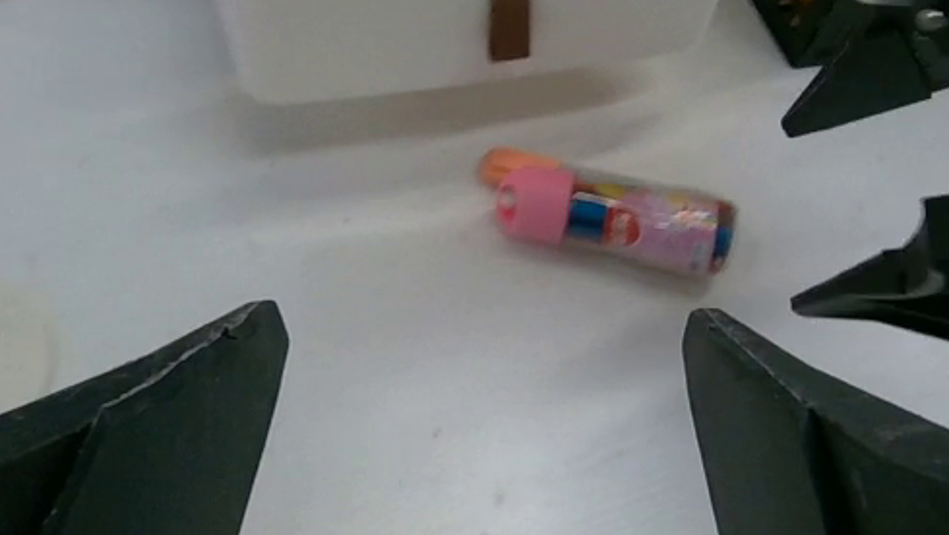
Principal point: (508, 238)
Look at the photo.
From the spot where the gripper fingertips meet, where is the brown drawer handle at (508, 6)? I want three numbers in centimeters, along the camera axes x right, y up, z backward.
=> (0.5, 12.6, -20.9)
